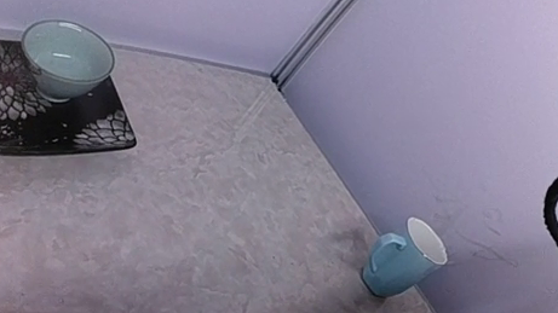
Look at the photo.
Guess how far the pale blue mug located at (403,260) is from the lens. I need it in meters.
0.58
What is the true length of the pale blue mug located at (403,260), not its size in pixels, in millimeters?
128
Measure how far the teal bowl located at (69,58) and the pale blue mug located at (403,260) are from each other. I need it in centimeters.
51
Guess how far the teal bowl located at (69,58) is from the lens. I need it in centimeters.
43
